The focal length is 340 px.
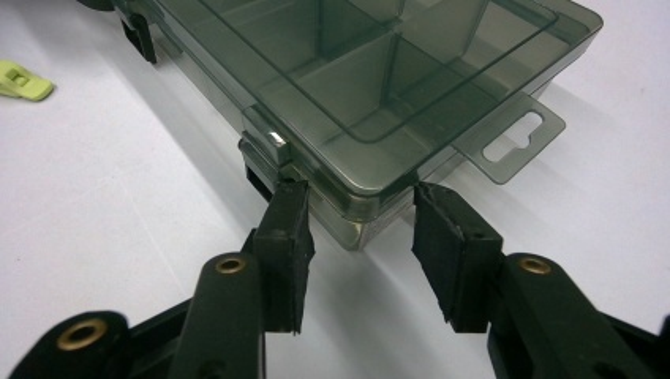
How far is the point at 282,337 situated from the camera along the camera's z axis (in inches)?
4.47

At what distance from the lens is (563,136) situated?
164mm

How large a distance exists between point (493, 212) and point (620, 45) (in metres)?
0.155

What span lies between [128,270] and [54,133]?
0.083 m

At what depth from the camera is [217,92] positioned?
12.8 centimetres

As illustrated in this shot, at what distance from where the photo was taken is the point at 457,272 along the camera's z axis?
7.3 cm

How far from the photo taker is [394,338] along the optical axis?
11.4 centimetres

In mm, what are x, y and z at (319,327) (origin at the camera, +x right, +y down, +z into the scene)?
(-5, 47, 115)

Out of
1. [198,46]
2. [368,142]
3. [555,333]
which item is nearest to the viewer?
[555,333]

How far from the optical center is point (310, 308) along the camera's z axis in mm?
119

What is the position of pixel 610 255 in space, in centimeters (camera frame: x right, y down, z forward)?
(10.8, 2.5, 13.2)

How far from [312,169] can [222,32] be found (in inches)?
2.44

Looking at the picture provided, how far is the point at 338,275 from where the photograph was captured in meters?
0.125

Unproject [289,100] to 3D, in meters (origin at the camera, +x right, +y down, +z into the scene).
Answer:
(-0.014, -0.028, 0.107)

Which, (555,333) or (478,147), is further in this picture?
(478,147)

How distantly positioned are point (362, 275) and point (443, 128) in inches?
2.31

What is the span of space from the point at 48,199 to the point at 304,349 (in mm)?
119

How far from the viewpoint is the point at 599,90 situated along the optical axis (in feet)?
0.596

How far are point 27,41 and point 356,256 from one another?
214 millimetres

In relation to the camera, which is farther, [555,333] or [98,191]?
[98,191]

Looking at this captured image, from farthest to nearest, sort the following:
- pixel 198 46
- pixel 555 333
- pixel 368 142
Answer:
pixel 198 46, pixel 368 142, pixel 555 333

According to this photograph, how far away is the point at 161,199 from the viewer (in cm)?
13.9

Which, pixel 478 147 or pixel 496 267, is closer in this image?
pixel 496 267
